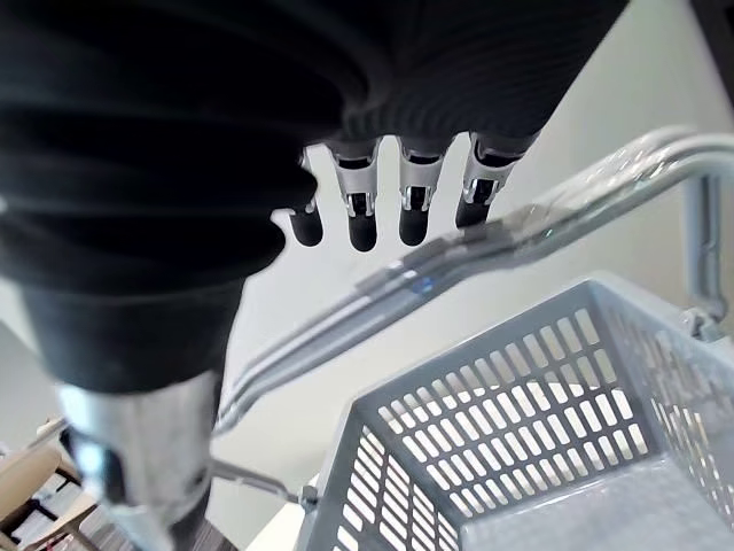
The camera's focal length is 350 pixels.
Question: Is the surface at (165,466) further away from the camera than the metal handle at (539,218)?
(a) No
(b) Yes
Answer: (a)

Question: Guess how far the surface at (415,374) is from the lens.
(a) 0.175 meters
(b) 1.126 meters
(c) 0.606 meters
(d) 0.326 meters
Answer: (d)

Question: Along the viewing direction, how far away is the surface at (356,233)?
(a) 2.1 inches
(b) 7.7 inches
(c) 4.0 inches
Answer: (b)

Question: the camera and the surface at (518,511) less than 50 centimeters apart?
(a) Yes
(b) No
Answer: (a)

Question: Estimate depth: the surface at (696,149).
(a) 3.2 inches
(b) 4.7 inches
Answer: (b)

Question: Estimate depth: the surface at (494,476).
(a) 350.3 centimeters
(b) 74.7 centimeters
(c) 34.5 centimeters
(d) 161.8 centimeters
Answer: (c)

